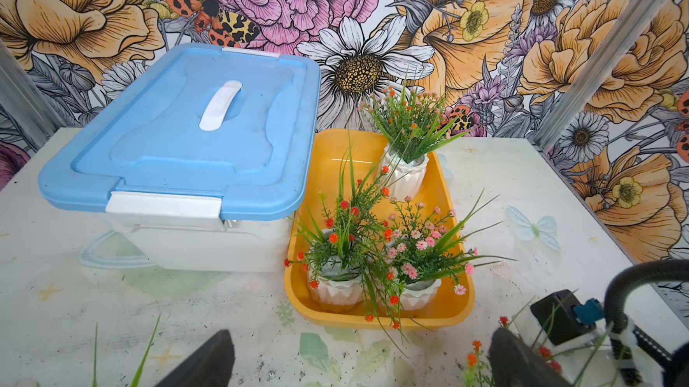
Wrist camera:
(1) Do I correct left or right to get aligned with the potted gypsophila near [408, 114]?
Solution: Right.
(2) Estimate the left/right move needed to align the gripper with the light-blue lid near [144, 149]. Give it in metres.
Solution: 0.234 meters left.
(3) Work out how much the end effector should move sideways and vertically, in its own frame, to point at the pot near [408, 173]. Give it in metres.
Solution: 0.078 meters right and 0.090 meters down.
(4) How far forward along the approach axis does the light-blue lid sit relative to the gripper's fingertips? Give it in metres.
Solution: 0.206 meters.
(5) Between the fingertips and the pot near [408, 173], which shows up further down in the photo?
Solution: The fingertips.
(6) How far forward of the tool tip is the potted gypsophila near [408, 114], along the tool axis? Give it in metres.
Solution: 0.403 meters.
